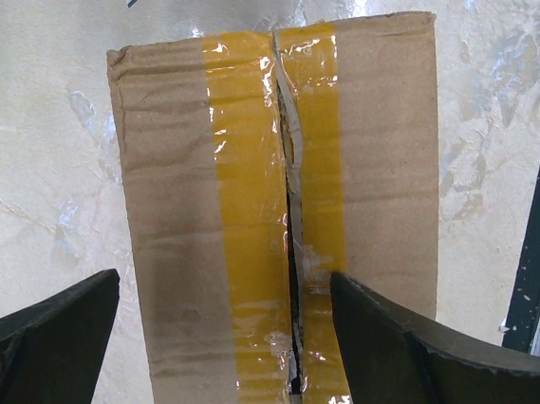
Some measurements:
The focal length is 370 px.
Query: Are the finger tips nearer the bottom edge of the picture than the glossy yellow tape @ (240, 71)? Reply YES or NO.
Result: YES.
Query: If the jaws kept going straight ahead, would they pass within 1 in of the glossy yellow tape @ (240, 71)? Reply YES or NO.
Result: NO
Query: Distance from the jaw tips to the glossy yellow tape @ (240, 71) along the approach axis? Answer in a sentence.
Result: Only counting the approach direction, the glossy yellow tape @ (240, 71) is forward of the fingertip plane by 3.5 cm.
